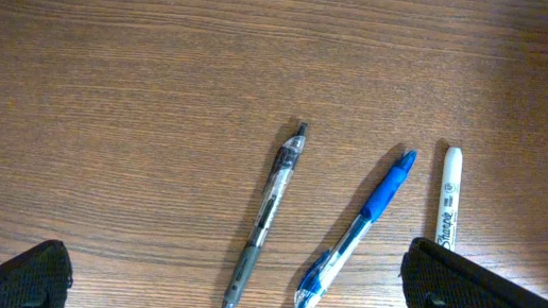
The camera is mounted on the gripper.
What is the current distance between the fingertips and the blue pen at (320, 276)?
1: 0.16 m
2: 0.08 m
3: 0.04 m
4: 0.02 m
1

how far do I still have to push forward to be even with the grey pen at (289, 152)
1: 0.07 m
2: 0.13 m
2

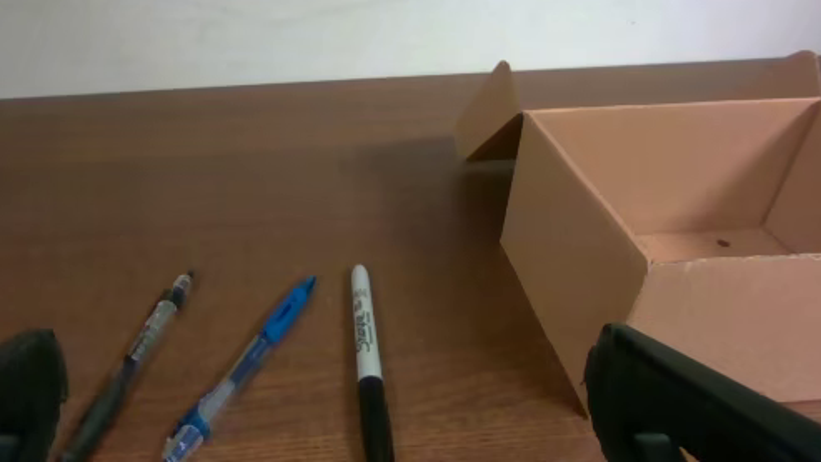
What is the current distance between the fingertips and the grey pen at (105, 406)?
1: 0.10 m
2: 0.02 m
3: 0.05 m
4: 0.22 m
4

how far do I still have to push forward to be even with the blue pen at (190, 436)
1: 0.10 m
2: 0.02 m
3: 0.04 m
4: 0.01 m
1

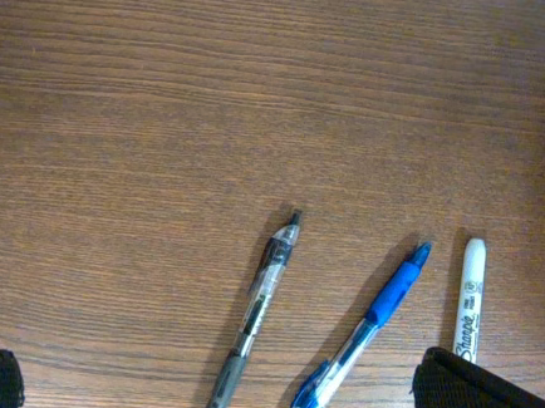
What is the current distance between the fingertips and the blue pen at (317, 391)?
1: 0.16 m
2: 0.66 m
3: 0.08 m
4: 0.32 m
1

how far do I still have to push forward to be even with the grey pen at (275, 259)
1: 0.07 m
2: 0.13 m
2

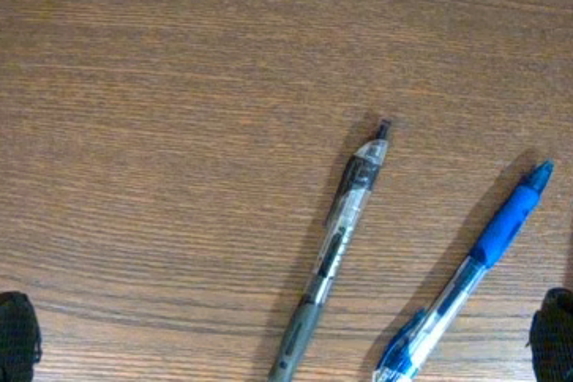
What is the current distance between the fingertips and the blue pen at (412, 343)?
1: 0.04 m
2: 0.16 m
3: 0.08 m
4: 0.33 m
2

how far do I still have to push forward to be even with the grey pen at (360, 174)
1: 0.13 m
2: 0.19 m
1

